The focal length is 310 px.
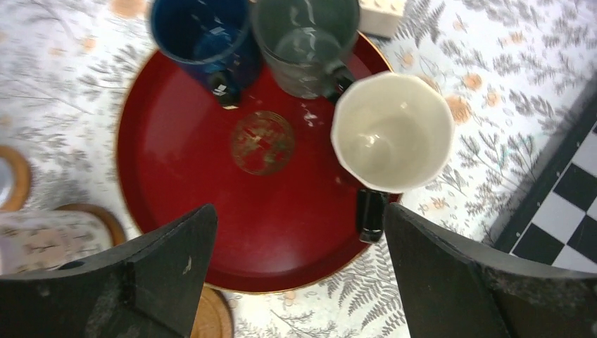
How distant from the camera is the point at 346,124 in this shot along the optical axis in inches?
9.13

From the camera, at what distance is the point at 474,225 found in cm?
30.8

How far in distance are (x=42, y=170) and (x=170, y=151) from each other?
0.504 ft

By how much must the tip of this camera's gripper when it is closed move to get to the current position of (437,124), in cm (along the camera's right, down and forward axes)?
(9.5, -5.1, 6.1)

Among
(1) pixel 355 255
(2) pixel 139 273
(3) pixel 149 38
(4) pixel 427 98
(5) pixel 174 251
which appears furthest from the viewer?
(3) pixel 149 38

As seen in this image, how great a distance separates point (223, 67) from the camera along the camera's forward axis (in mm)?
262

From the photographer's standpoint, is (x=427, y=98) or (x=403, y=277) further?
(x=427, y=98)

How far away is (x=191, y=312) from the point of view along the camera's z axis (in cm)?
11.6

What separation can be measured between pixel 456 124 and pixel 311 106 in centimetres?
15.6

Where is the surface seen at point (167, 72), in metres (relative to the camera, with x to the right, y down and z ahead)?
(-0.149, -0.111, 0.337)

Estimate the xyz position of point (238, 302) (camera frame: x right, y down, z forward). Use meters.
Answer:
(-0.065, 0.134, 0.312)

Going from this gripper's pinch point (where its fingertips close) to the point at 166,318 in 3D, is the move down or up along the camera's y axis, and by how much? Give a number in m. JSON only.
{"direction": "down", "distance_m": 0.027}

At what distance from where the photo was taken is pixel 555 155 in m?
0.296

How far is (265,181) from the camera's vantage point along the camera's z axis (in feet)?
1.053

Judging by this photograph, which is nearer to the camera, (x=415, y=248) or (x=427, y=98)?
(x=415, y=248)

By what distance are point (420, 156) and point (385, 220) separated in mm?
92

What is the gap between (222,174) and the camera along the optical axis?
0.324m

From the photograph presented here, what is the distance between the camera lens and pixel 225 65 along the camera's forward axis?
0.262 m

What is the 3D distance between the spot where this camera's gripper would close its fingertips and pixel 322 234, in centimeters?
16.8

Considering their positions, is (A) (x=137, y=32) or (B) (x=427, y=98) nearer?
(B) (x=427, y=98)

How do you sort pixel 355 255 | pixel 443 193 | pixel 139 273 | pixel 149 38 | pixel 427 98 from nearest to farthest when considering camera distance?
pixel 139 273, pixel 427 98, pixel 355 255, pixel 443 193, pixel 149 38

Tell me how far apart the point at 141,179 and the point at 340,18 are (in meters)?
0.260

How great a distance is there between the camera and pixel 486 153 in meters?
0.316

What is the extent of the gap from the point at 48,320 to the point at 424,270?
0.098 metres

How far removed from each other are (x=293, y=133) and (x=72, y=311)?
0.280 m

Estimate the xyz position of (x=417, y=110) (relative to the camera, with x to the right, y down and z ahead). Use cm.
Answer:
(8.4, -4.4, 21.8)

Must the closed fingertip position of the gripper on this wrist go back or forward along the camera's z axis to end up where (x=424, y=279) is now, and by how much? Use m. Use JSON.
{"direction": "back", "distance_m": 0.049}
